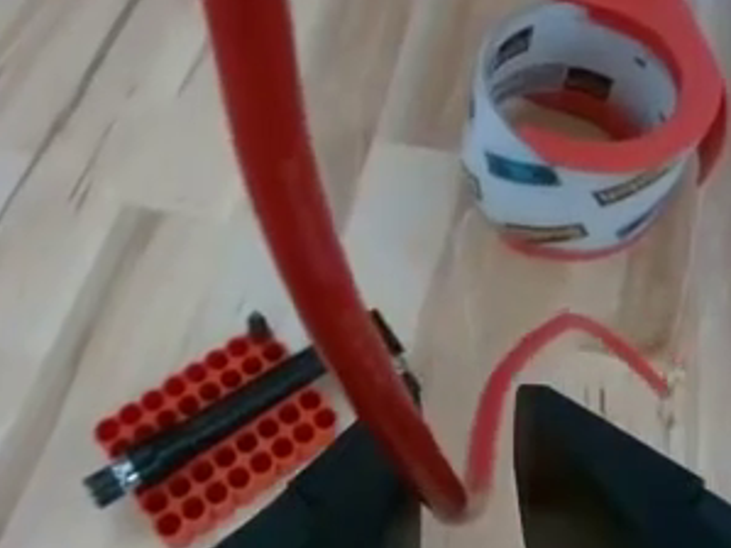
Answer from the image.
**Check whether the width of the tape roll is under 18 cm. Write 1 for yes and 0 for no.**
1

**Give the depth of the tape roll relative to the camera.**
Somewhere near 31.4 cm.

